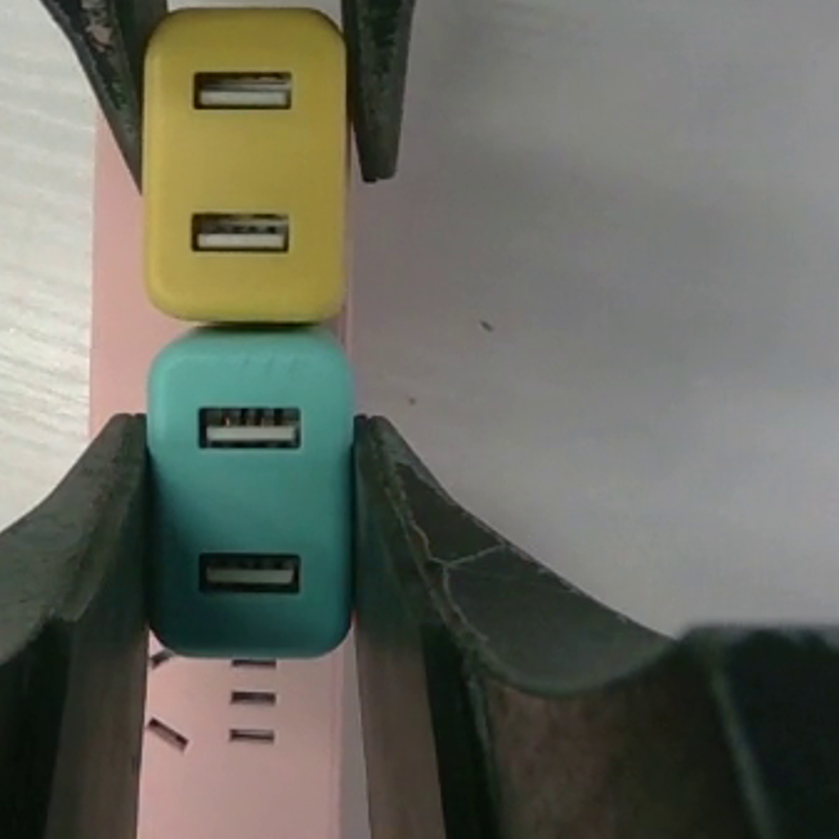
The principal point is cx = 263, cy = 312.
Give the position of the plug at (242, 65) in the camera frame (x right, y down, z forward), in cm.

[-0.3, -3.1, 13.5]

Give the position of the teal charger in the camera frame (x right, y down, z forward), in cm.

[-0.2, 1.3, 13.1]

